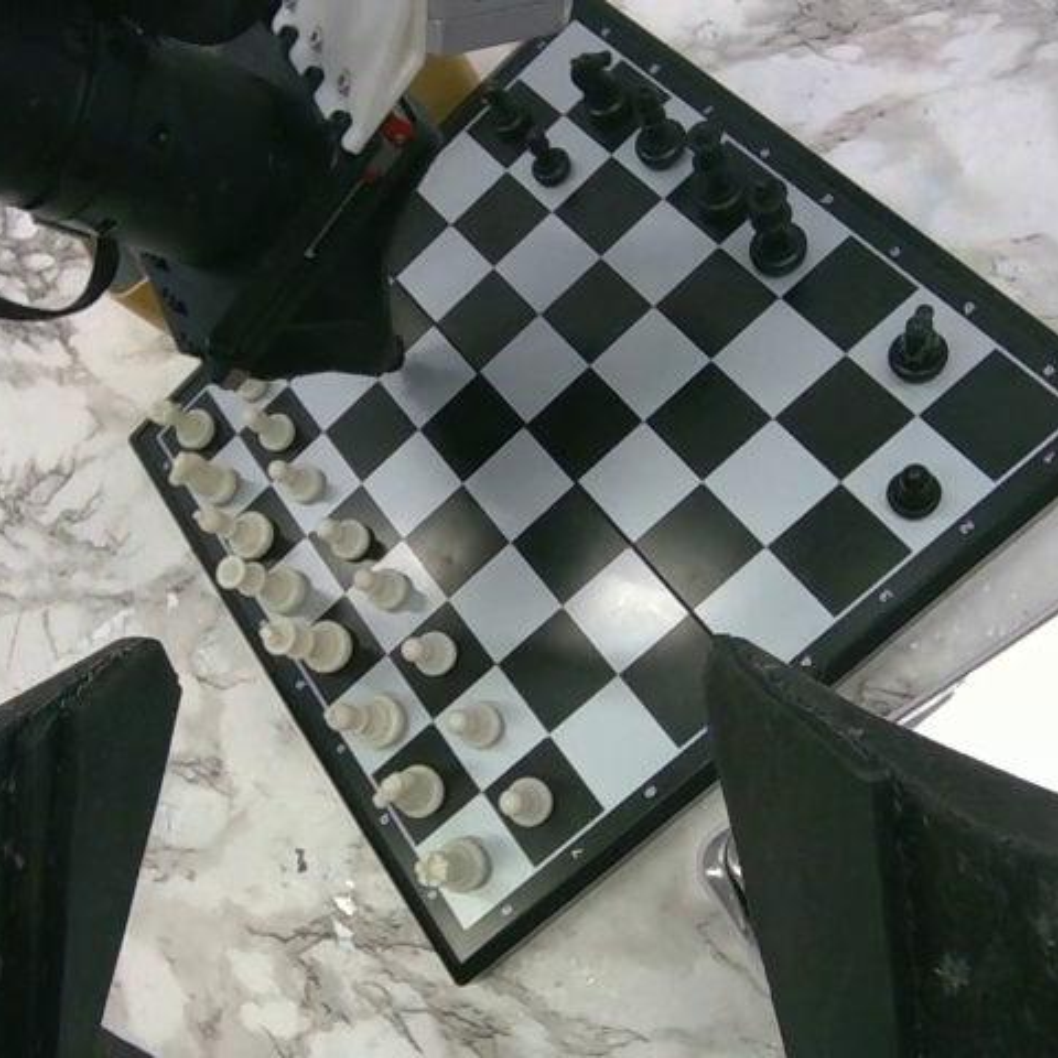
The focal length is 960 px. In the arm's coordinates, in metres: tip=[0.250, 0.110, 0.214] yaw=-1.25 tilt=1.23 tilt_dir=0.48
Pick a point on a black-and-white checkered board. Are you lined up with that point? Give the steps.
Black-and-white checkered board: at (635, 439)
Where the gripper would land if it went straight down: (682, 756)
Gap right in the image ≈ -0.007 m
Gap up in the image ≈ 0.111 m
Image right, in the arm's axes = (cos(yaw), sin(yaw)) = (cos(-1.25), sin(-1.25)) = (0.315, -0.949)
Image up, in the arm's axes = (-sin(yaw), cos(yaw)) = (0.949, 0.315)
Move = gap right · image right + gap up · image up = -0.007 · (0.315, -0.949) + 0.111 · (0.949, 0.315) = (0.103, 0.042) m
Goal = tip + move = (0.250, 0.110) + (0.103, 0.042) = (0.353, 0.152) m
Length of the move = √(0.103² + 0.042²) = 0.111 m
Lined up (within 0.02 m)? 0.111 ≥ 0.02, so no
